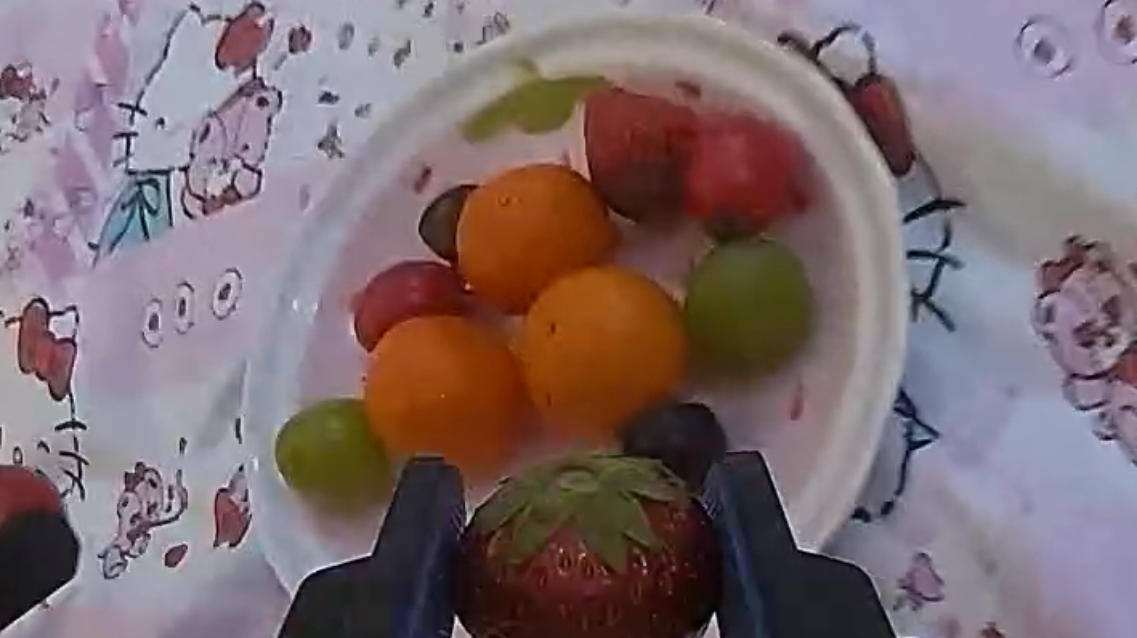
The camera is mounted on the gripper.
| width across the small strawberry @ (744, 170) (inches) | 1.2 |
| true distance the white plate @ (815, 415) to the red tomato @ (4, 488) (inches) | 7.7 |
